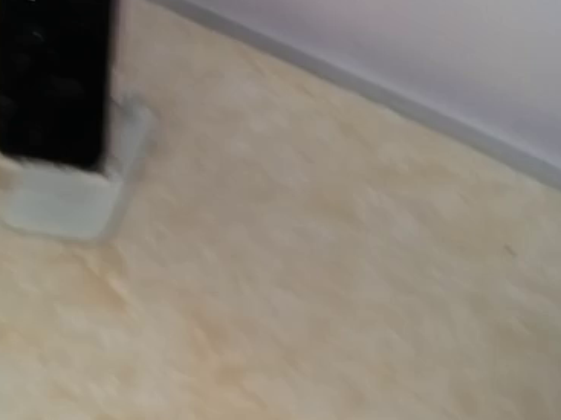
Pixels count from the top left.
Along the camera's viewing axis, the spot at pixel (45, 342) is 15 in out.
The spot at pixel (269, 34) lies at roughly 23 in from the camera.
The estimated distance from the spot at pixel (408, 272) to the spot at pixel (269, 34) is 10 in.
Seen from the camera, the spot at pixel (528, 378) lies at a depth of 15 in.
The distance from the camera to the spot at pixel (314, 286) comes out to 17 in.
